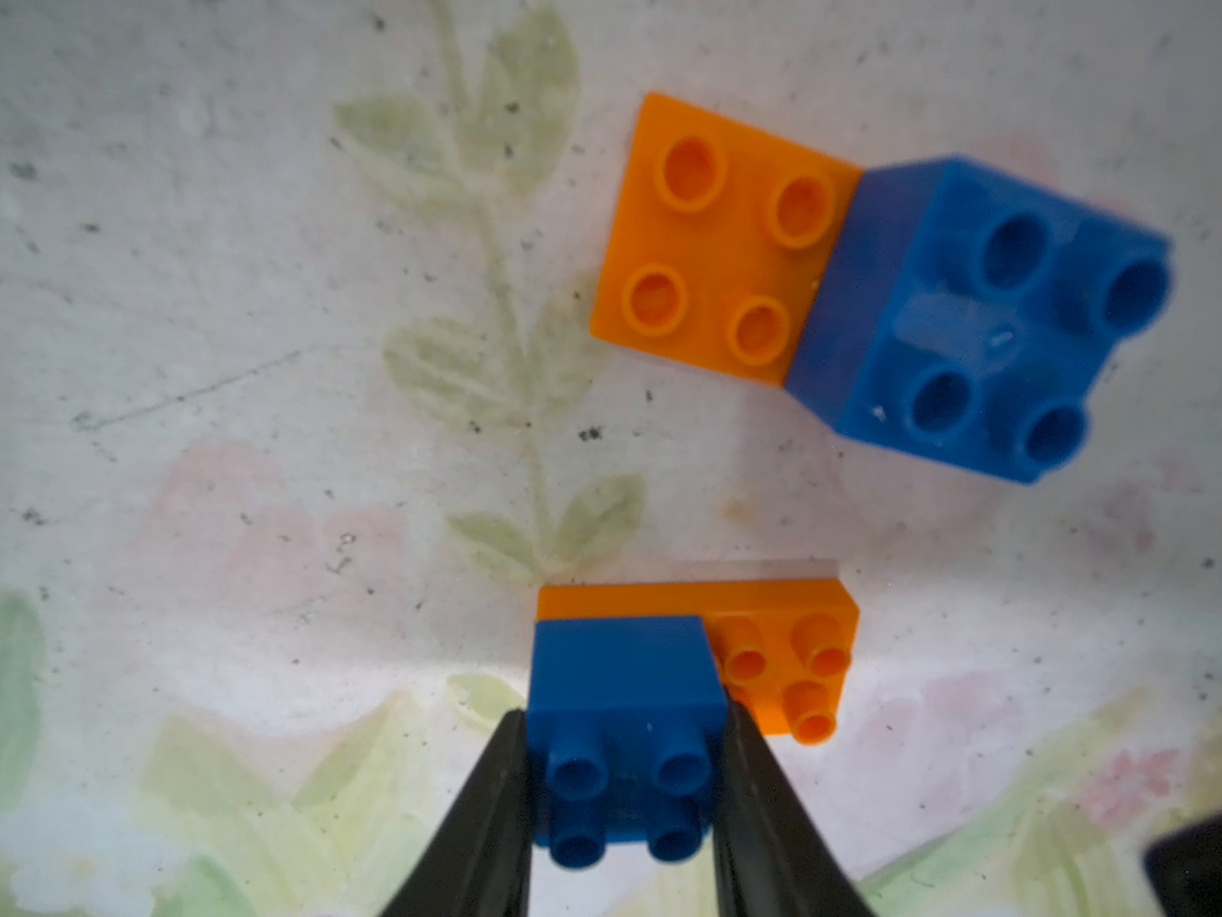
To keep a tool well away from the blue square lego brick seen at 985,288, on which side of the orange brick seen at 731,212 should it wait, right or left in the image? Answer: Left
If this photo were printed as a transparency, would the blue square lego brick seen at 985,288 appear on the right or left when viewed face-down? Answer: Left
